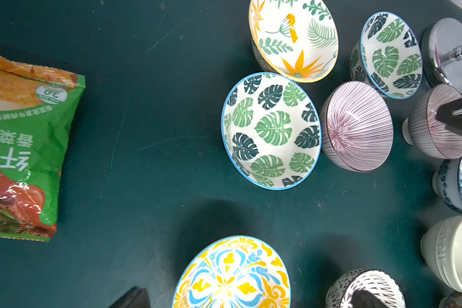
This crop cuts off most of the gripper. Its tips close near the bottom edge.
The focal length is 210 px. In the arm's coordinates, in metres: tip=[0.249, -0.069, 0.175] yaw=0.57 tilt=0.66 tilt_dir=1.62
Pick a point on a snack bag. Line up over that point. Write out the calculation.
Snack bag: at (13, 102)
Where the gripper would land: (207, 249)
Gap right in the image ≈ -0.154 m
Gap up in the image ≈ 0.115 m
Image right, in the arm's axes = (cos(yaw), sin(yaw)) = (cos(0.57), sin(0.57)) = (0.842, 0.540)
Image up, in the arm's axes = (-sin(yaw), cos(yaw)) = (-0.540, 0.842)
Move = gap right * image right + gap up * image up = -0.154 * (0.842, 0.540) + 0.115 * (-0.540, 0.842) = (-0.192, 0.014) m
Goal = tip + move = (0.249, -0.069) + (-0.192, 0.014) = (0.057, -0.055) m
Length of the move = sqrt((-0.192)^2 + 0.014^2) = 0.193 m
Lined up to begin with (within 0.02 m)? 0.193 >= 0.02, so no
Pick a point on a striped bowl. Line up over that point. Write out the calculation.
Striped bowl: at (355, 114)
Where the gripper would land: (207, 249)
Gap right in the image ≈ 0.213 m
Gap up in the image ≈ 0.156 m
Image right, in the arm's axes = (cos(yaw), sin(yaw)) = (cos(0.57), sin(0.57)) = (0.842, 0.540)
Image up, in the arm's axes = (-sin(yaw), cos(yaw)) = (-0.540, 0.842)
Move = gap right * image right + gap up * image up = 0.213 * (0.842, 0.540) + 0.156 * (-0.540, 0.842) = (0.095, 0.246) m
Goal = tip + move = (0.249, -0.069) + (0.095, 0.246) = (0.344, 0.177) m
Length of the move = sqrt(0.095^2 + 0.246^2) = 0.264 m
Lined up to begin with (within 0.02 m)? 0.264 >= 0.02, so no
